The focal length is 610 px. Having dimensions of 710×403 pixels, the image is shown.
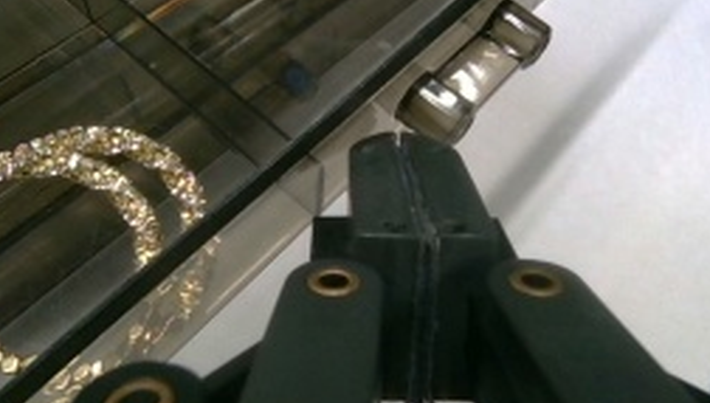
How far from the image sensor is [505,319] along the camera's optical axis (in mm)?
68

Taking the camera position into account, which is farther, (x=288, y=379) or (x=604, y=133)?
(x=604, y=133)

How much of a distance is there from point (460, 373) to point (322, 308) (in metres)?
0.025

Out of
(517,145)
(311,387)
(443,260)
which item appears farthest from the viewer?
(517,145)

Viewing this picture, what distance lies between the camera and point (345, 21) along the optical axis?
22.7cm

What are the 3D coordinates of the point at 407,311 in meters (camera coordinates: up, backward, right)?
(-0.014, -0.082, 0.007)

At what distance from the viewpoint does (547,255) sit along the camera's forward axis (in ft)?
0.614

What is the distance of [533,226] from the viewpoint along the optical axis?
192 mm

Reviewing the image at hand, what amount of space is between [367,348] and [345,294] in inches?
0.39

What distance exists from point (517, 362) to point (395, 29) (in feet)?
0.590

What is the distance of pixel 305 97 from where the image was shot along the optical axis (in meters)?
0.208

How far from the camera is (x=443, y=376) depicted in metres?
0.083

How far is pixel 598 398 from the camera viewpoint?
5.6 centimetres

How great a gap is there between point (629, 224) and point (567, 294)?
0.138m

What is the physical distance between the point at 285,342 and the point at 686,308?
0.158 meters

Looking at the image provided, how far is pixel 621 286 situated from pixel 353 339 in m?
0.144

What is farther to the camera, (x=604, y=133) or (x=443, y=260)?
(x=604, y=133)

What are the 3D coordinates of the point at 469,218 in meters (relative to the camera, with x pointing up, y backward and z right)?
(-0.002, -0.084, 0.015)

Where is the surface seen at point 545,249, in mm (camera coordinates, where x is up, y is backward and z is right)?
(-14, -188, 57)

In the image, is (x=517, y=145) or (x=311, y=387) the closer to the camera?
(x=311, y=387)

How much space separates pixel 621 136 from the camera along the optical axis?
0.211m

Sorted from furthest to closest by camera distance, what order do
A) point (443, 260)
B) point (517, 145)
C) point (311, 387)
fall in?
point (517, 145), point (443, 260), point (311, 387)

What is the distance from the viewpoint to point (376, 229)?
8.1cm
